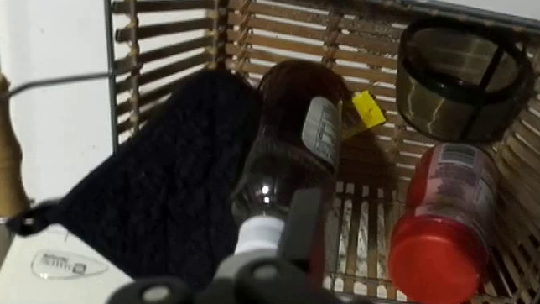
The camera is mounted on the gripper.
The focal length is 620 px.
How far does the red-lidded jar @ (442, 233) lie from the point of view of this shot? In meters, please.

0.392 m

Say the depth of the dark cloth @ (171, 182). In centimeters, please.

44.5 cm

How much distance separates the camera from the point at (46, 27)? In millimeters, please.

498 mm

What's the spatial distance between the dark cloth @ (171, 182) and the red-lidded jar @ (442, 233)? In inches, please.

7.4 in

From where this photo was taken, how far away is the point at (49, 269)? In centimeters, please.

61.3 cm

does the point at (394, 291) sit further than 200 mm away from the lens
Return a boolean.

true

